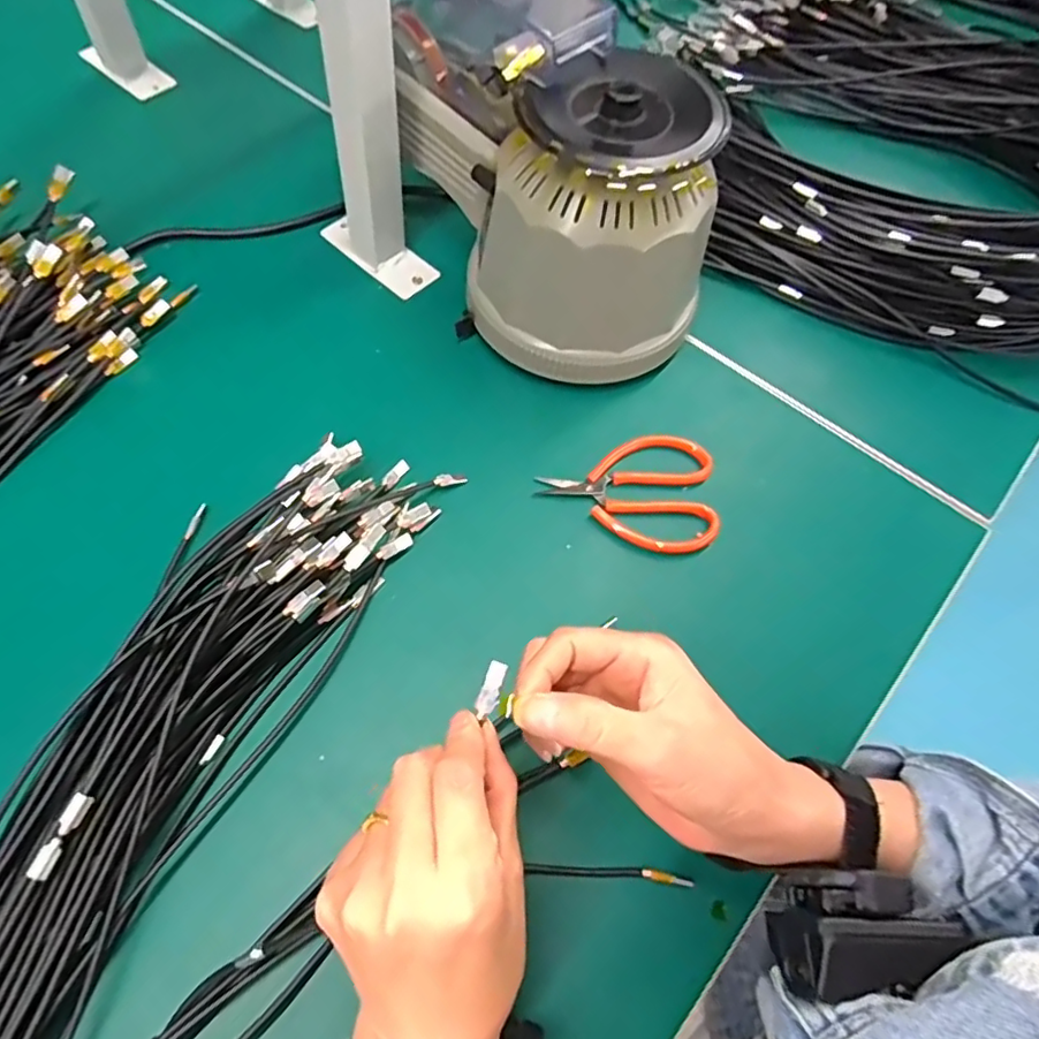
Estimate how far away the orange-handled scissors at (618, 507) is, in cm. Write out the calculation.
Edges: (534, 479), (707, 479)
Physical size across the line of sight ≈ 10.9 cm
Apparent size = 707 − 534 = 173 px
Focal length ≈ 650 px
Depth = focal length × physical size ÷ apparent size = 650 × 10.9 ÷ 173 = 41.0 cm
